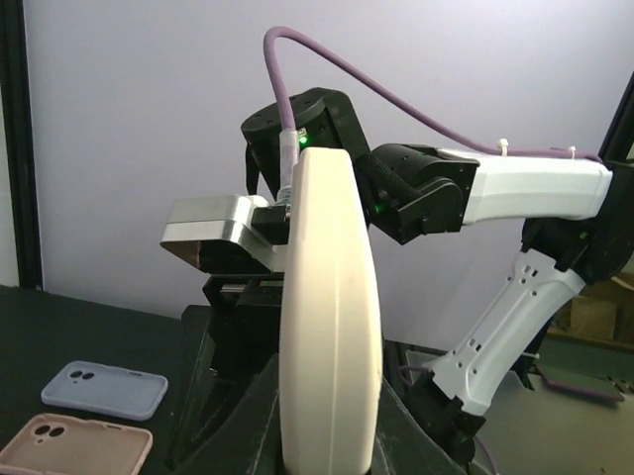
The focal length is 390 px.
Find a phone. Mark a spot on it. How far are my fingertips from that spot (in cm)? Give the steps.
Where the fingertips would meet: pixel (320, 374), depth ≈ 9.6 cm
Phone: pixel (115, 391), depth ≈ 54.8 cm
Forward = object depth − fingertip depth = 54.8 − 9.6 = 45.2 cm
Right of the fingertips ≈ -28.9 cm
Down from the fingertips ≈ 18.2 cm
Distance = √(forward² + right² + down²) = √(45.2² + (-28.9)² + 18.2²) = 56.7 cm
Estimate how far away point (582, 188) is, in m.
0.363
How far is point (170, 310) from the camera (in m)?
0.825
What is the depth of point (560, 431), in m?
0.636
